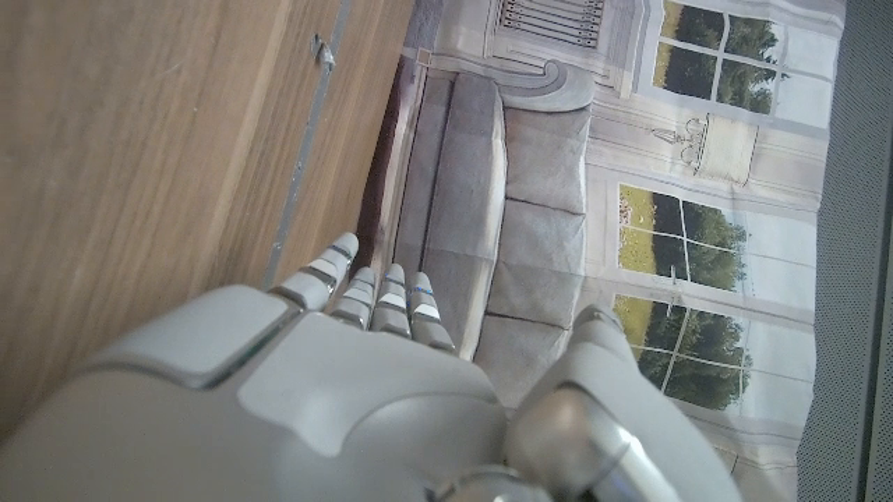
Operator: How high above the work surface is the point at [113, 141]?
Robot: 0.0 cm
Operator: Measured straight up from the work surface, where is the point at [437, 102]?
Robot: 8.7 cm
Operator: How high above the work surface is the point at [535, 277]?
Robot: 32.4 cm
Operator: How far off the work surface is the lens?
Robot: 11.0 cm
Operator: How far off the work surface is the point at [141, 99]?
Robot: 0.0 cm
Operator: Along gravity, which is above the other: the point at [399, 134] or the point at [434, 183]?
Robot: the point at [434, 183]
